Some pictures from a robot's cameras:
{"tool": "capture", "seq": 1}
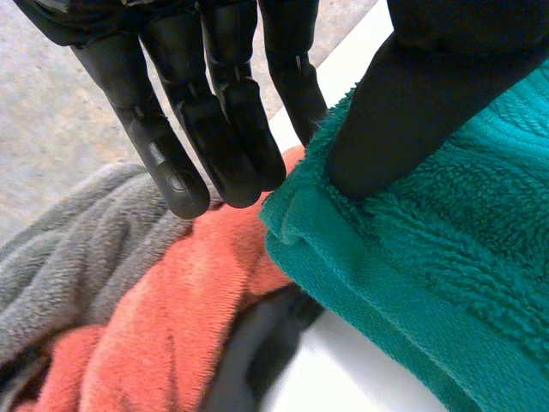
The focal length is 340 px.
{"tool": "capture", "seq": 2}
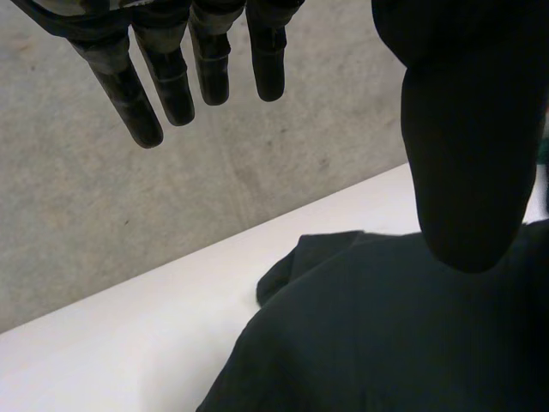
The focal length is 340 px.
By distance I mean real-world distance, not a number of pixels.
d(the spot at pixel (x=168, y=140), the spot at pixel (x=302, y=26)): 0.358 m.
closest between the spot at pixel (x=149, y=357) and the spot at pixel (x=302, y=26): The spot at pixel (x=149, y=357).
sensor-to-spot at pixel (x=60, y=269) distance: 0.567 m.
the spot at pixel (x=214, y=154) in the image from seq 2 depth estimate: 0.647 m.
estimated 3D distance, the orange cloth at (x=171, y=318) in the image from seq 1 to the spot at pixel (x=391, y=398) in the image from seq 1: 0.110 m.
